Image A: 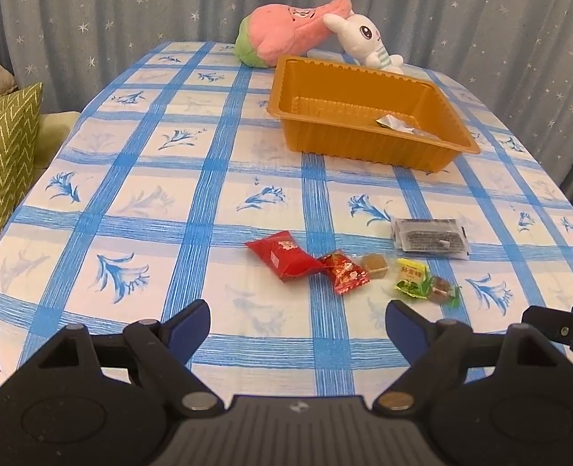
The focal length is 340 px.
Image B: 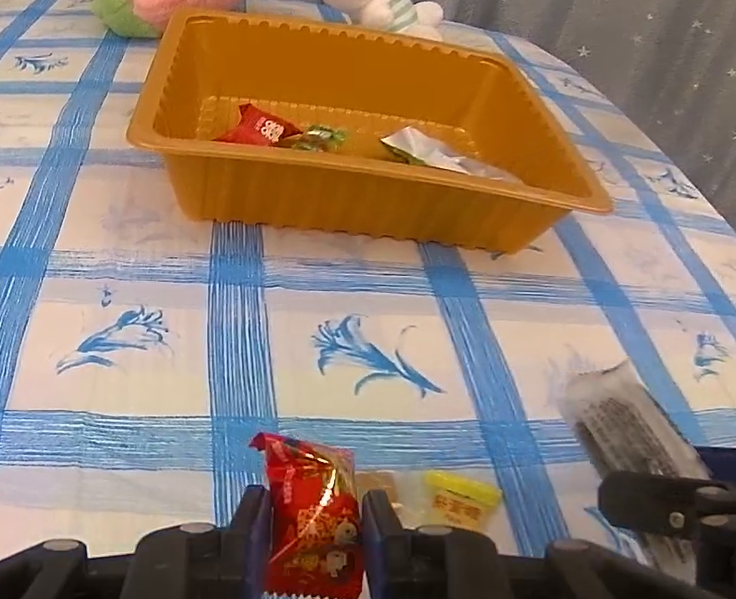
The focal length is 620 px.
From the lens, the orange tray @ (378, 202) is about 33.9 cm away.
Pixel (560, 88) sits 68.0 cm from the camera.
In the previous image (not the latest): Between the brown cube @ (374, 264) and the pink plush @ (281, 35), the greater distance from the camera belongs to the pink plush.
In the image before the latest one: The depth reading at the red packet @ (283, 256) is 26.3 cm.
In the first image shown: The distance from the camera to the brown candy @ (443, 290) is 27.0 cm.
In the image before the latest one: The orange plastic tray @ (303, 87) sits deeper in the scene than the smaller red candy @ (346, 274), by 23.6 cm.
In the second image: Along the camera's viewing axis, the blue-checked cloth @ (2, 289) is 27.2 cm out.
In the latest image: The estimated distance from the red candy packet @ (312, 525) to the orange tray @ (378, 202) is 22.9 cm.
